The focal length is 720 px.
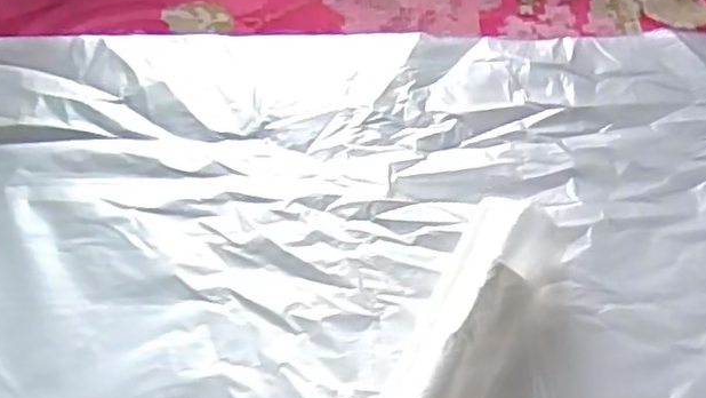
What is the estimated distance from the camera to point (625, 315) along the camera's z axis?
33.1 cm

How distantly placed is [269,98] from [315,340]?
5.44 inches

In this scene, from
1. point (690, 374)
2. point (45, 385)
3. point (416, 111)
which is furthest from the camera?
point (416, 111)

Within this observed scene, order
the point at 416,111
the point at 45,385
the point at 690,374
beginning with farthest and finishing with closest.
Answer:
the point at 416,111, the point at 45,385, the point at 690,374

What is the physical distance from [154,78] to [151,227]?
0.089m

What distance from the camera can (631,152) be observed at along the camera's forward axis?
372mm

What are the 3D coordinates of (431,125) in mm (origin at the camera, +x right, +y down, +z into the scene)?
(43, -40, 388)

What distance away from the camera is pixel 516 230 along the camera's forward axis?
0.319 metres

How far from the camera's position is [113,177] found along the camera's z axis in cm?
39.0

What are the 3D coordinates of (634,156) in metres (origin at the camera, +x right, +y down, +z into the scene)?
(0.153, -0.023, 0.370)

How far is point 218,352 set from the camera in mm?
343

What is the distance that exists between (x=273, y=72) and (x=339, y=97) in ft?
0.137

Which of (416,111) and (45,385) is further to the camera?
(416,111)

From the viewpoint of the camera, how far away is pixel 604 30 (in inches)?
16.58

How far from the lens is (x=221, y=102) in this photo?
404 millimetres

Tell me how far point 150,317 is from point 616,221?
0.231m

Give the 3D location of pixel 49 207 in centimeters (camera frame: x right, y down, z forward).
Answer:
(-14.7, 0.4, 38.5)

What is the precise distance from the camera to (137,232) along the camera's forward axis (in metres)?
0.375

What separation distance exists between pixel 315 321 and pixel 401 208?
0.071m

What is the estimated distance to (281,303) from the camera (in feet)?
1.148

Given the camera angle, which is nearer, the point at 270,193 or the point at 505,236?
the point at 505,236

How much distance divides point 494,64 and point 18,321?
271 mm

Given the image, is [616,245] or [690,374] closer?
[690,374]
